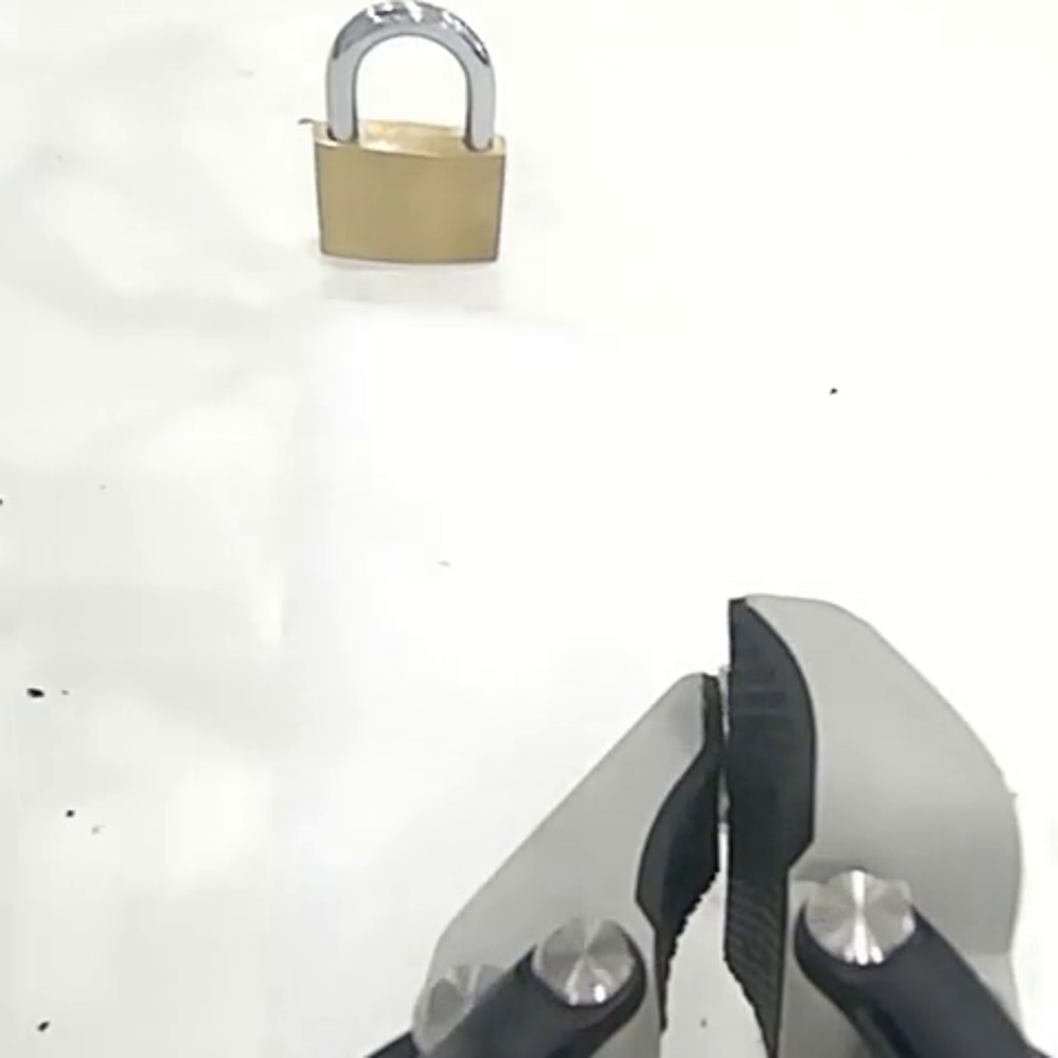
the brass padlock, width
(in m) 0.041 m
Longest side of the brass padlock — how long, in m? 0.060 m
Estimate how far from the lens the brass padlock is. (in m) 0.254 m
